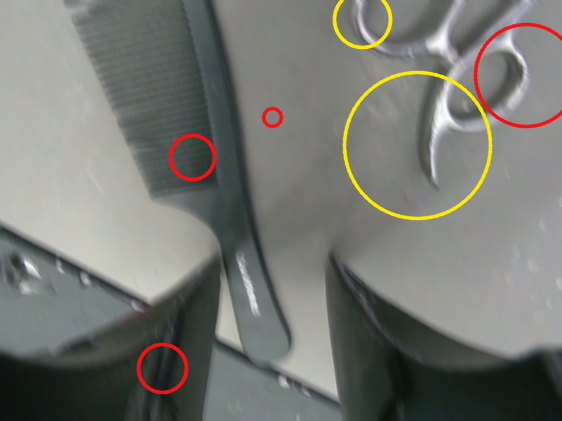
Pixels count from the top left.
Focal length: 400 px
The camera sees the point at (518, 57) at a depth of 11 centimeters.
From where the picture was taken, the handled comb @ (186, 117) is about 12 centimeters away.
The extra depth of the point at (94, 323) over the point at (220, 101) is 5 centimeters.
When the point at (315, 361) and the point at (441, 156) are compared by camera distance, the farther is the point at (315, 361).
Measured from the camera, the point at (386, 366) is 7 centimeters away.
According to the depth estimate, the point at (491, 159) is 13 centimeters from the camera.
